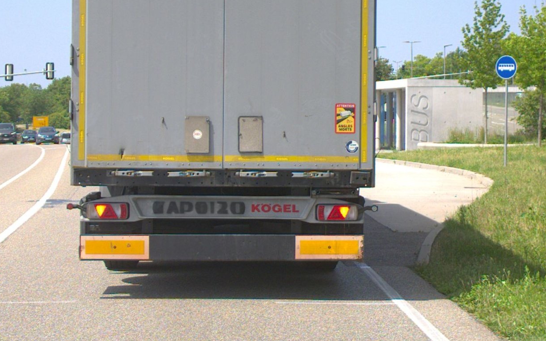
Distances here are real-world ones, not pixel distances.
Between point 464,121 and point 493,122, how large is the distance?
1.27m

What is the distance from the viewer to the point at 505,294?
12813 mm

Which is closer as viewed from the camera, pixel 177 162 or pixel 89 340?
pixel 89 340

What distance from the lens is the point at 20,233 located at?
20.2 meters

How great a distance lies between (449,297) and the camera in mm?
13272

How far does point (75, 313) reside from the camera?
11.9 m

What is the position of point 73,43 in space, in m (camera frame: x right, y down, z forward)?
(-1.59, -1.01, 12.12)

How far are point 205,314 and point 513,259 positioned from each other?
5.27 meters

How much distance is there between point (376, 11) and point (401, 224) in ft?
34.1

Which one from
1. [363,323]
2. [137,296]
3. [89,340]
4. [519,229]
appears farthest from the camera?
[519,229]

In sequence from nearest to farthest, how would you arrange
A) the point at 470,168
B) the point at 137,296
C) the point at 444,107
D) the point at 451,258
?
the point at 137,296 → the point at 451,258 → the point at 470,168 → the point at 444,107

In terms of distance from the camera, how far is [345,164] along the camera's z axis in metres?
12.3

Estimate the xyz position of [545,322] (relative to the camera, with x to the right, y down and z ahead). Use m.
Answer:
(2.01, 1.11, 11.26)

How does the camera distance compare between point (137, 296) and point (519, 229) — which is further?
point (519, 229)

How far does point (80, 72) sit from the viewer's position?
12.0 m

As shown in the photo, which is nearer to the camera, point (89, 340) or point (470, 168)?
point (89, 340)

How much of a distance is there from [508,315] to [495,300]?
0.71 m

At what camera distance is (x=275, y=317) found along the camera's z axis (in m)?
11.7

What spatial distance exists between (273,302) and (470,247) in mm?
4462

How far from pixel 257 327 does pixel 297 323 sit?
54 centimetres

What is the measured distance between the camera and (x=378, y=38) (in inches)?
485

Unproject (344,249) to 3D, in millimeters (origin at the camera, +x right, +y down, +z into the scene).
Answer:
(583, 638, 12433)

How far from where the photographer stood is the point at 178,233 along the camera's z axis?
13306mm
